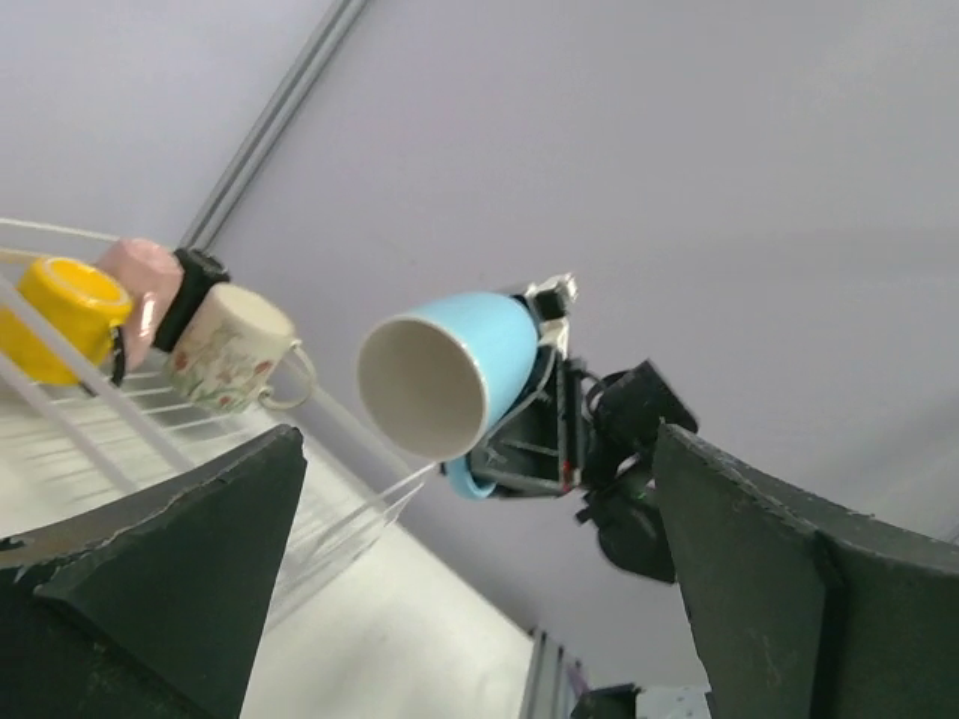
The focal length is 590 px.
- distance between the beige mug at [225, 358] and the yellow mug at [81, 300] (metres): 0.150
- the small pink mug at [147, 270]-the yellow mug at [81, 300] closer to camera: yellow mug
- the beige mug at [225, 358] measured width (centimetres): 15.4
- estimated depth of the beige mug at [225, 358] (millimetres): 614
